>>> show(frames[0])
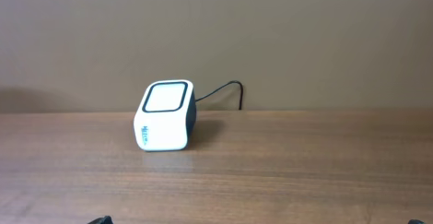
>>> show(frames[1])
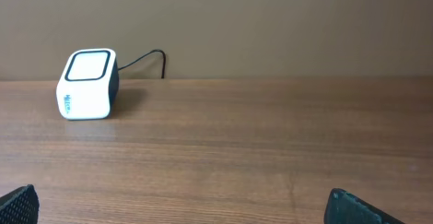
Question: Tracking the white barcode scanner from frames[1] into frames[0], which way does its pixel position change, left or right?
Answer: right

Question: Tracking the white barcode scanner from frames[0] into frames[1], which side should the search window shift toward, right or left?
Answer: left

